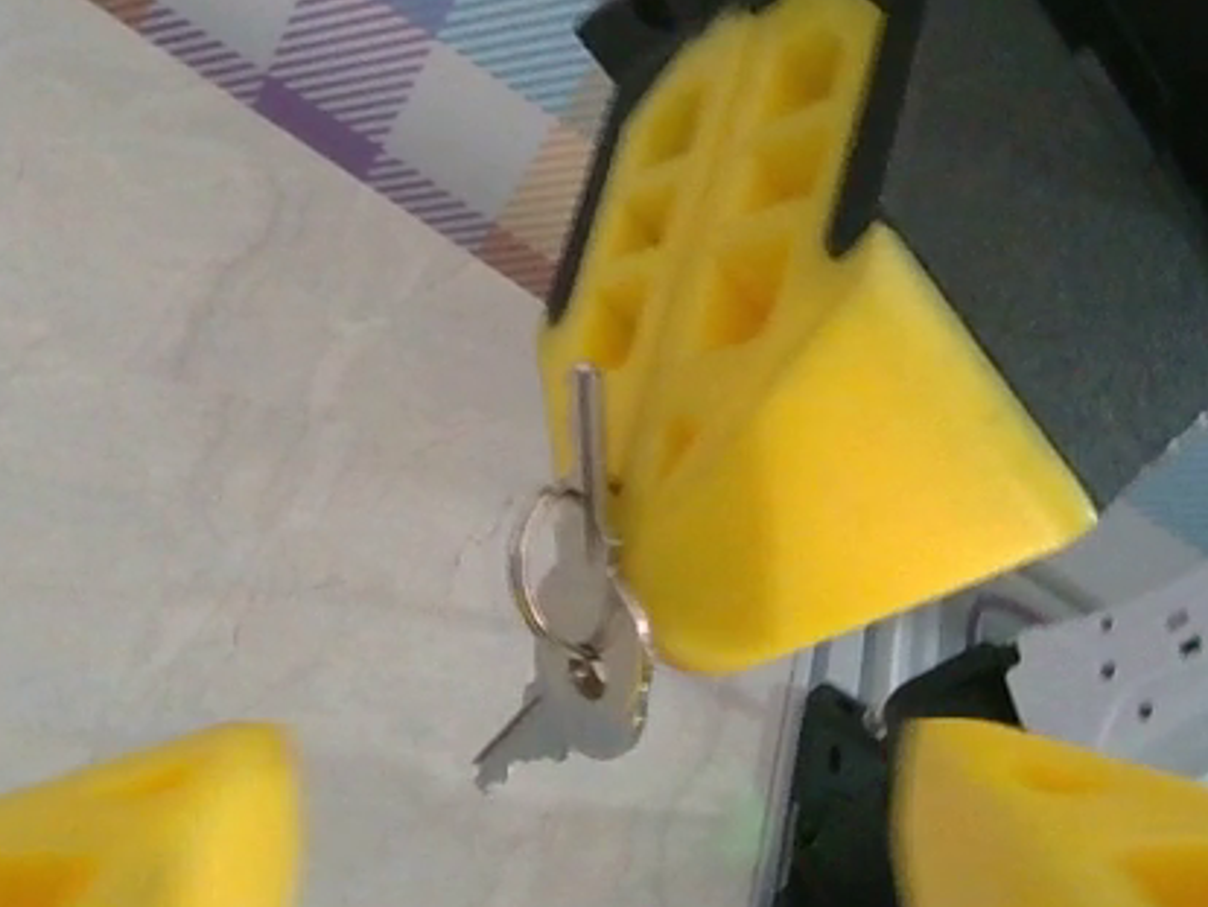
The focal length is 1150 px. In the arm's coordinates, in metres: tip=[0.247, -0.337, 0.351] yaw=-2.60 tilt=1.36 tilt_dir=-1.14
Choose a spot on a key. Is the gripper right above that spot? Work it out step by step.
Key: at (587, 438)
Going straight down, the gripper lands at: (600, 781)
Offset right in the picture ≈ -0.007 m
Offset up in the picture ≈ 0.025 m
Picture right, in the arm's axes = (cos(yaw), sin(yaw)) = (cos(-2.60), sin(-2.60)) = (-0.857, -0.516)
Picture up, in the arm's axes = (-sin(yaw), cos(yaw)) = (0.516, -0.857)
Move = offset right × picture right + offset up × picture up = -0.007 × (-0.857, -0.516) + 0.025 × (0.516, -0.857) = (0.019, -0.018) m
Target = tip + move = (0.247, -0.337) + (0.019, -0.018) = (0.266, -0.355) m
Distance to move = √(0.019² + (-0.018)²) = 0.026 m
Lined up (within 0.02 m)? 0.026 ≥ 0.02, so no
